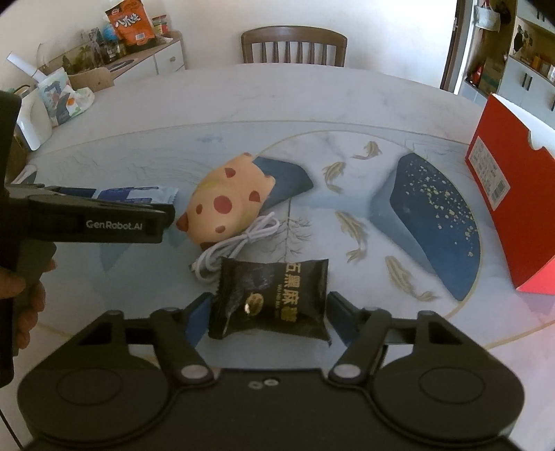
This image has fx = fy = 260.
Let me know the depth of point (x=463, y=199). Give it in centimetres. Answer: 22.9 cm
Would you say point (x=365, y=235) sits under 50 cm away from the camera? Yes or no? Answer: yes
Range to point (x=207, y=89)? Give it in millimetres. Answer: 407 mm
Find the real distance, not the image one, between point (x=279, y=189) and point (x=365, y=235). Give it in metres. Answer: 0.088 m
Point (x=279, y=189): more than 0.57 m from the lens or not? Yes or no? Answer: no
